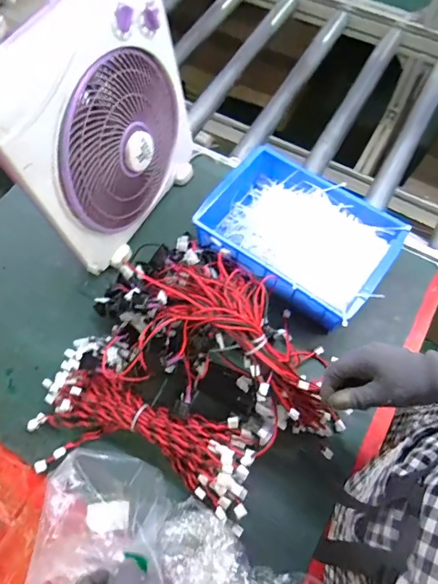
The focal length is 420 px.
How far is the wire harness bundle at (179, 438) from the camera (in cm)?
59.1
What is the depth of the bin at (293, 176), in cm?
70.1
